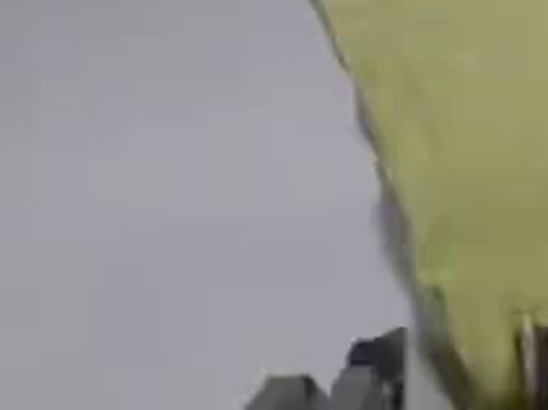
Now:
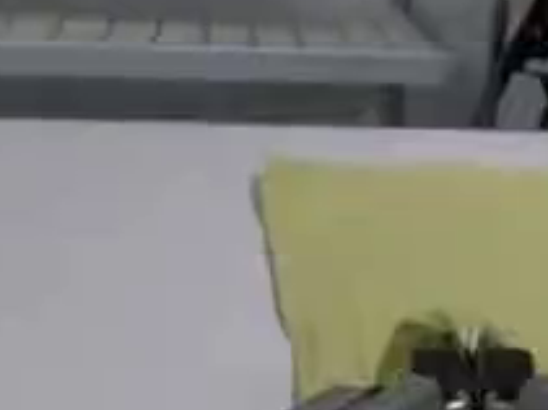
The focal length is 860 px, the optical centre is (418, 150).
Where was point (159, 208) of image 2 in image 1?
[226, 9]
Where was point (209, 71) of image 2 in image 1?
out of view
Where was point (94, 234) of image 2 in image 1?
[174, 30]
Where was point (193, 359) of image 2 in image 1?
[268, 100]
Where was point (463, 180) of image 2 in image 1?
out of view
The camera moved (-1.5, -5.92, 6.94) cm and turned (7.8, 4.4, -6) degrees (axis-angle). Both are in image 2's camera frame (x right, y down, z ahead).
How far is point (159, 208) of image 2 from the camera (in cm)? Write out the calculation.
Same point in image 1: (226, 9)
Lens distortion: small
Without the rotation = (226, 9) rotated by (-7.8, -4.4, 6) degrees = (169, 103)
Disparity in y = 103 - 208 = -105 px
Pixels from centre = 103 - 150 = -47 px
Depth = (focal length × move down - pixels from centre × move ahead) / disparity = (860 × (-5.92) - (-47) × 6.94) / (-105) = (-5091.2 - (-326.18)) / (-105) = -4765.02 / (-105) = 45.4 cm
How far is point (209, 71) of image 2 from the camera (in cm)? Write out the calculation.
Same point in image 1: out of view, so can't triangulate
Depth ≈ 101.6 cm
